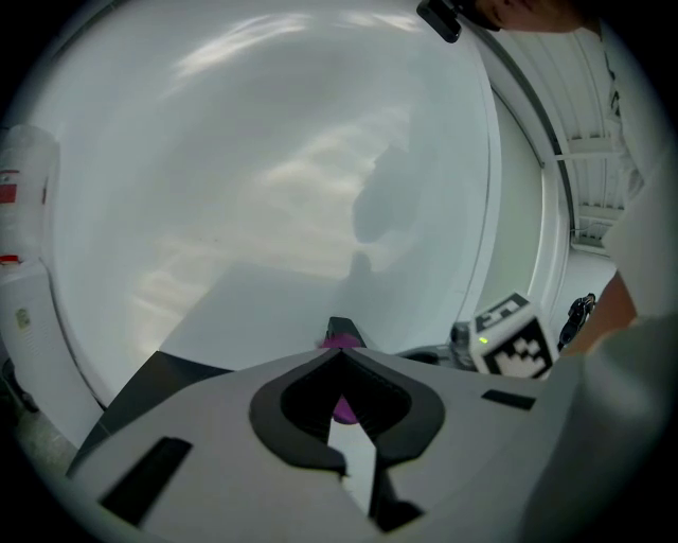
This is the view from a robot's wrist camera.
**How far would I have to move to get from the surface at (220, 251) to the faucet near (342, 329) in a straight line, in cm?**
25.2 cm

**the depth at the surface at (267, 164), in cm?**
22.9 cm

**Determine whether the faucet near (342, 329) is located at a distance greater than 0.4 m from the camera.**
no

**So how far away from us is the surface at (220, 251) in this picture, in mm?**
237 mm

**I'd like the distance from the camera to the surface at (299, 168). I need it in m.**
0.243 m

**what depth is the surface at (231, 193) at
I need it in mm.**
223 mm

